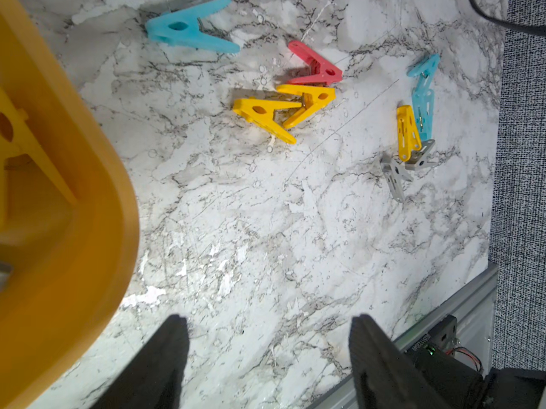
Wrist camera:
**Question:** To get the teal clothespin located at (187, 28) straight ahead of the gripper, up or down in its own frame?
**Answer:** up

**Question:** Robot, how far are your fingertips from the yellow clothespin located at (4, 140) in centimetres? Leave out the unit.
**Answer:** 12.3

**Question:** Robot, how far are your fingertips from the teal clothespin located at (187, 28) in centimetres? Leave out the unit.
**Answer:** 14.4

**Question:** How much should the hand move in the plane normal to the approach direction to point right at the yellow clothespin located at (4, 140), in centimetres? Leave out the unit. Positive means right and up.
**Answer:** (-10.5, 4.4)

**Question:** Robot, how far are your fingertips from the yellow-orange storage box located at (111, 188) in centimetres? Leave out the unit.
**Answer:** 6.8

